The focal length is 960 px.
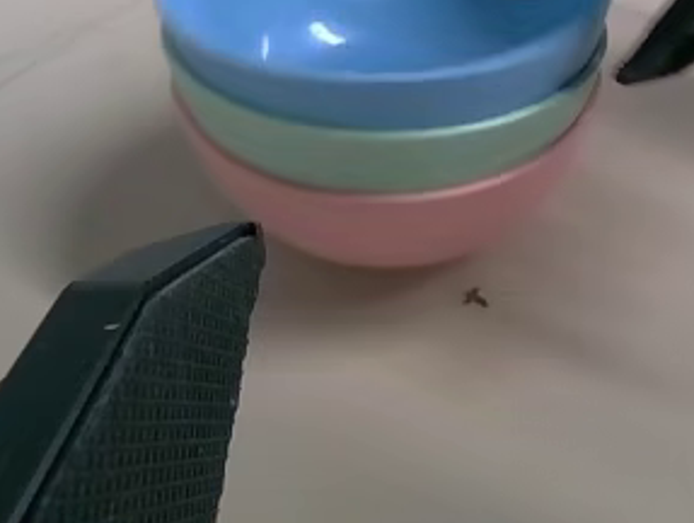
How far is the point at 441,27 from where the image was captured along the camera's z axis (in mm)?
329

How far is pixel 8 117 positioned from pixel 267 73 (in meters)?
0.18

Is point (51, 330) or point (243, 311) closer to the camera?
point (51, 330)

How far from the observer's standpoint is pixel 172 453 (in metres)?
0.08

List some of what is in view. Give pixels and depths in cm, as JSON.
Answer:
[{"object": "tan table", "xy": [644, 480], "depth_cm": 25.6}]

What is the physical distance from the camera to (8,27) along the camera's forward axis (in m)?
0.43

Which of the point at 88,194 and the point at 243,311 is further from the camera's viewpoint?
the point at 88,194

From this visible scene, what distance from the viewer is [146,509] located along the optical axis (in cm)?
7.6

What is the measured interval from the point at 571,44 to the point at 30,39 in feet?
0.87

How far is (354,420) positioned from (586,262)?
95mm

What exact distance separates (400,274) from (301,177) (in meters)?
0.06

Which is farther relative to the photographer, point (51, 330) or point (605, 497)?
point (605, 497)

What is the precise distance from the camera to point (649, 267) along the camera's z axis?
309 millimetres

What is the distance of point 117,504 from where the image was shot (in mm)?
72

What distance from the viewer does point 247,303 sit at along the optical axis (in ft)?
0.33

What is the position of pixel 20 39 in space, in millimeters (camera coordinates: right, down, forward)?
(-137, -95, 426)

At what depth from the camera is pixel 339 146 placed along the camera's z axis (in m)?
0.25

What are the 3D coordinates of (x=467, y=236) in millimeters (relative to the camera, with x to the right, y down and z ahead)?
(36, -8, 280)
